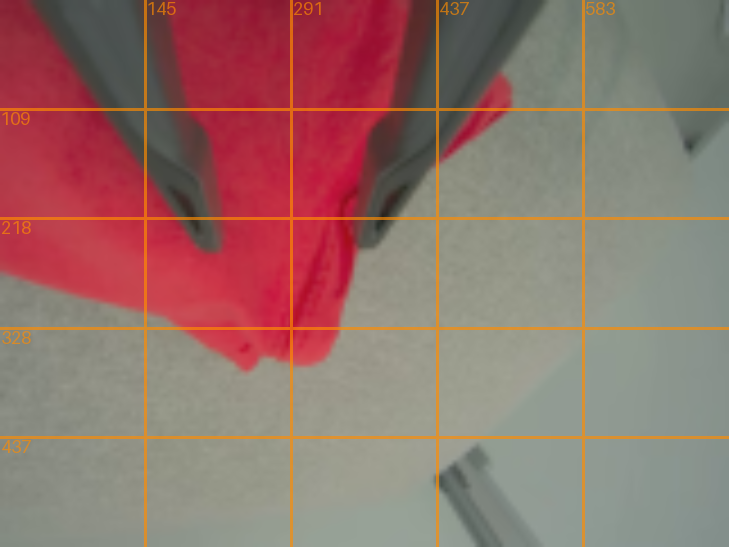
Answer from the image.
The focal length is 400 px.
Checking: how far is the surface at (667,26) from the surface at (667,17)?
1.7cm
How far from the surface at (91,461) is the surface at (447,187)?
24.7cm
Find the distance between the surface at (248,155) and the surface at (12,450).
19.7cm
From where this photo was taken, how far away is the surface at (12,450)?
17.5cm
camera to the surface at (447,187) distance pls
21.4cm
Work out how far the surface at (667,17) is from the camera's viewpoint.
67.6cm
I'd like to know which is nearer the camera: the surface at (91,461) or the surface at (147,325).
the surface at (147,325)
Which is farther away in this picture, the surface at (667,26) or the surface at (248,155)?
the surface at (667,26)
